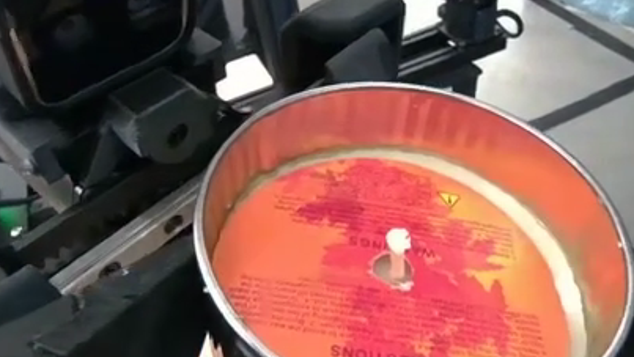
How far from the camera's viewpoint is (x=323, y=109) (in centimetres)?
12.1

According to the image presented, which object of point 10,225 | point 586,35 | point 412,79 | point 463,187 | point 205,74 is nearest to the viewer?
point 463,187

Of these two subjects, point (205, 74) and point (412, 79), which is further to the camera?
point (412, 79)

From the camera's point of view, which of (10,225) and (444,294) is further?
(10,225)

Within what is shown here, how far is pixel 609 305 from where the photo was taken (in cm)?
8.8

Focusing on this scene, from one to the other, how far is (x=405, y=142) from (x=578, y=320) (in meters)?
0.06

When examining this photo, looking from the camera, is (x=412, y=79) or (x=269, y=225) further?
(x=412, y=79)

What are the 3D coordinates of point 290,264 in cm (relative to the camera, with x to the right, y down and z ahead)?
(-0.5, 1.7, 10.2)

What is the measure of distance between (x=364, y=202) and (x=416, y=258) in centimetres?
1.8

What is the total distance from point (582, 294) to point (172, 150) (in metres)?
0.10

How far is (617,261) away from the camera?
87 mm

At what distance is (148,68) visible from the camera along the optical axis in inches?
5.21

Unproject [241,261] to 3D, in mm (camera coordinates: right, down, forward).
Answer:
(-15, 16, 101)

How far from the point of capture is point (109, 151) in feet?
0.43

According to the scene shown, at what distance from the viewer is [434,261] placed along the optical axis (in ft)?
0.35

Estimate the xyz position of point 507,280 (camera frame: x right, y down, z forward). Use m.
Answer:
(0.040, 0.022, 0.105)

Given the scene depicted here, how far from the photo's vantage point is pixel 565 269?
107mm

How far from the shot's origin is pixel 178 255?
9.4 cm

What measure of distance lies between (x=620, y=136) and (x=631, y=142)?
0.04 metres

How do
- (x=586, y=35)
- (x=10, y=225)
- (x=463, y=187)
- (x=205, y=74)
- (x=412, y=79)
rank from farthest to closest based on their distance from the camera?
(x=586, y=35) > (x=412, y=79) > (x=10, y=225) > (x=205, y=74) > (x=463, y=187)

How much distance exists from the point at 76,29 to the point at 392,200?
7.9 centimetres

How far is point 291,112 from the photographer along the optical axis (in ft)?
0.39

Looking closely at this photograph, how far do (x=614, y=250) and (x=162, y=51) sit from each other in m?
0.11
